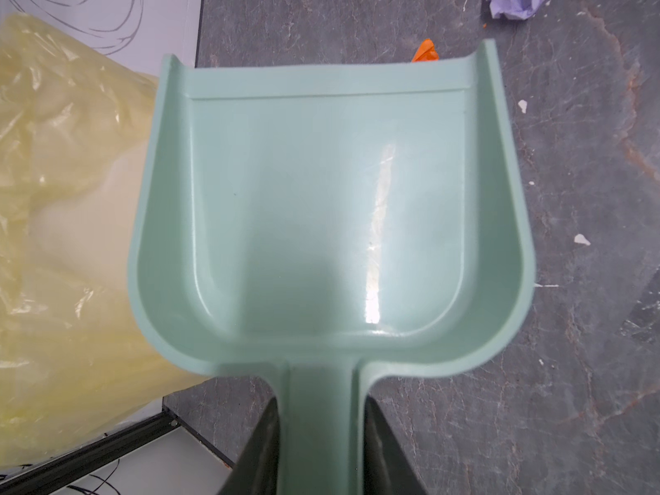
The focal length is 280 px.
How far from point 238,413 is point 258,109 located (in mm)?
435

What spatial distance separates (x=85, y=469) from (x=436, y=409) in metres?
0.574

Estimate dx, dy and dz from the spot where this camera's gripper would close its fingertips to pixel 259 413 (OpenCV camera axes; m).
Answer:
(-0.101, 0.176, 0.306)

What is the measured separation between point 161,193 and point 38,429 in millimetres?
115

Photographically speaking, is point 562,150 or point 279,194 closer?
point 279,194

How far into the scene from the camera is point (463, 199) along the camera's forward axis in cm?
11.8

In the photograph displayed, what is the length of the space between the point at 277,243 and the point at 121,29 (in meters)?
0.575

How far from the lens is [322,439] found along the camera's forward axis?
0.255ft

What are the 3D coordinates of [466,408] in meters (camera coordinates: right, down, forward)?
(0.129, 0.143, 0.262)

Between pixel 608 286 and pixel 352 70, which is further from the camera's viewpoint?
pixel 608 286

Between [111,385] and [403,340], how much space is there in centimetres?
14.6

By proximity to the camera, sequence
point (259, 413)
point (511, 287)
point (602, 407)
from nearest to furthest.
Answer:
point (511, 287), point (602, 407), point (259, 413)

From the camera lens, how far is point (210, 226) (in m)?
0.124

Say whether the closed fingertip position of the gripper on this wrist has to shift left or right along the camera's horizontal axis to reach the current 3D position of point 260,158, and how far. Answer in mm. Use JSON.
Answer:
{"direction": "left", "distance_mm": 29}

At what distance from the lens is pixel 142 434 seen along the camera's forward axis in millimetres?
523

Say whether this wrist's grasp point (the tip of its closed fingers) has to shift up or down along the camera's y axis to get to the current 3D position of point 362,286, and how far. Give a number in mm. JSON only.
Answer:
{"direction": "up", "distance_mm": 37}

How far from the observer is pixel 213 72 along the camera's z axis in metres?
0.129

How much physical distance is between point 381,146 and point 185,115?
0.092 m

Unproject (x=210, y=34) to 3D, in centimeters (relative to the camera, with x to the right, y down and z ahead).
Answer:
(-21.6, -35.7, 49.5)

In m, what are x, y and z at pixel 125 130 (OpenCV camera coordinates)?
(-0.105, -0.056, 0.139)

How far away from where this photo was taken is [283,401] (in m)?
0.080

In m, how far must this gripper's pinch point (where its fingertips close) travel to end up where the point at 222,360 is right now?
0.037

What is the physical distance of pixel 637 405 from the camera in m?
0.205

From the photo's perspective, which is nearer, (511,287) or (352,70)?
(511,287)

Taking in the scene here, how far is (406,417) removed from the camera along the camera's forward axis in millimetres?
291

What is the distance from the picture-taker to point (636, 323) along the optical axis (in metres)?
0.207

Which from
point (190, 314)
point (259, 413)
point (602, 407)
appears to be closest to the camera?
point (190, 314)
